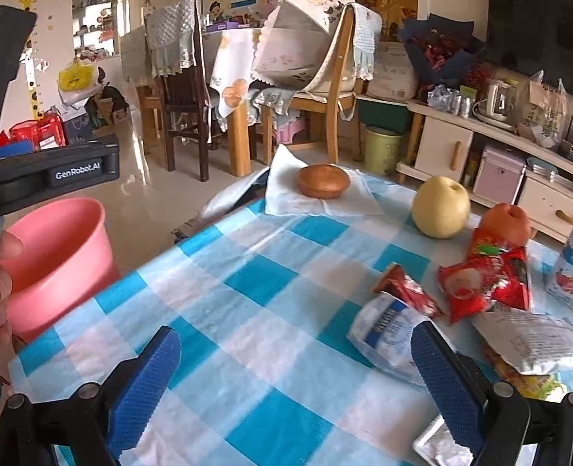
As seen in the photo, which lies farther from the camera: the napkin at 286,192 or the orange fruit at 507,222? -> The napkin.
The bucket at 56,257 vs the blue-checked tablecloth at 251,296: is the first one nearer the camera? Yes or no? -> no
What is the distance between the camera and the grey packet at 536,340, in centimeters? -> Approximately 16.6 cm.
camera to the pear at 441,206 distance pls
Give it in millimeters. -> I'd say 325 mm.
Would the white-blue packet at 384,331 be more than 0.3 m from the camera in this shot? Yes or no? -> no
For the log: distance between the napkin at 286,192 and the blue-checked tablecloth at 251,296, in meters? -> Straight line: 0.206 m.
